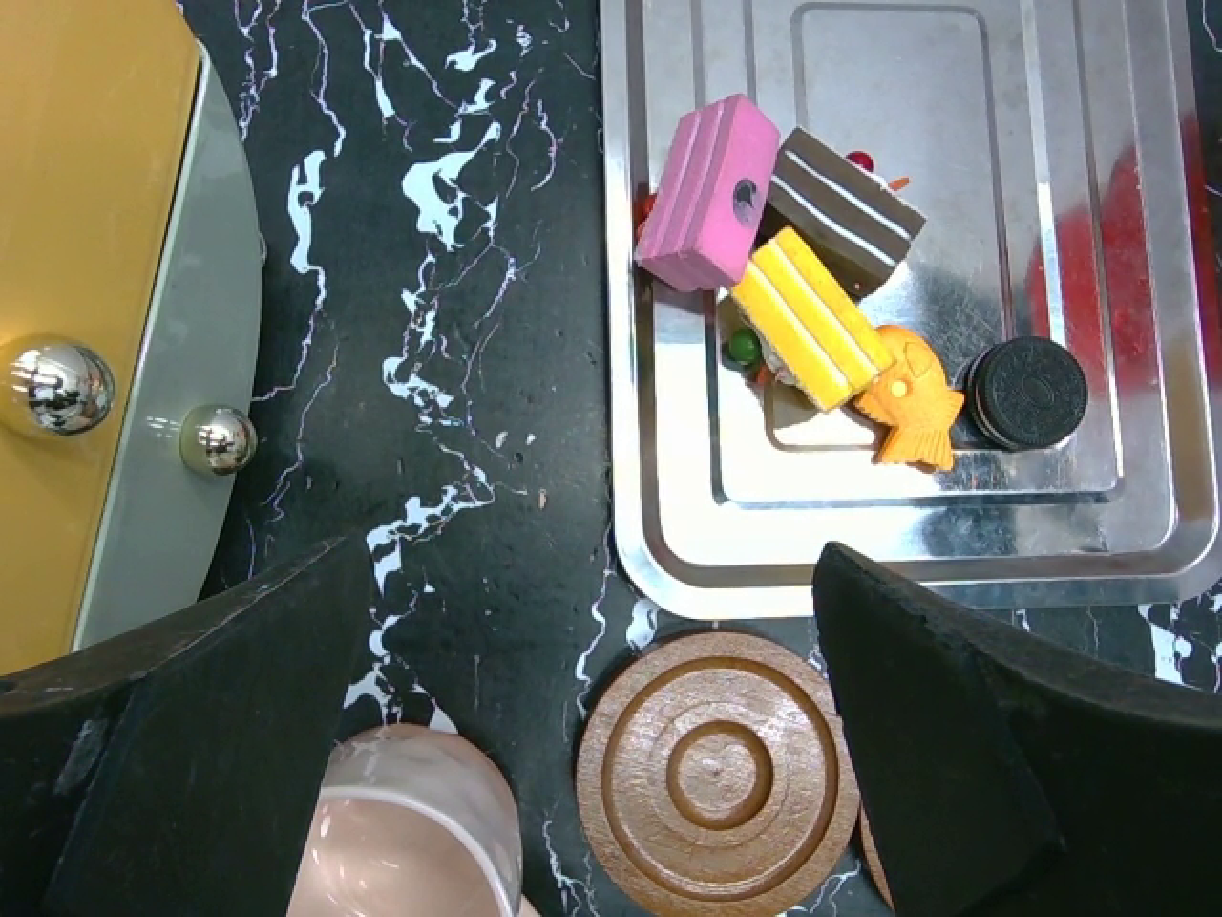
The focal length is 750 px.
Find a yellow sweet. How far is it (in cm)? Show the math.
Location: (791, 297)
Endpoints: (754, 252), (861, 389)
Span in the image = sqrt((861 - 754)^2 + (389 - 252)^2) = 174 px
Real span ≈ 6.4 cm
Distance from the camera = focal length * real span / span in the image = 750 * 6.4 / 174 = 27.6 cm
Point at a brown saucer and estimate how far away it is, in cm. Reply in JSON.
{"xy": [718, 801], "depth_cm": 28.2}
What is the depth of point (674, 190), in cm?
28.1
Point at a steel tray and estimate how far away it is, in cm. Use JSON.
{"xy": [1037, 119], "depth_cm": 32.5}
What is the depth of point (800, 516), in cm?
30.2
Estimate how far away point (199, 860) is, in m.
0.088
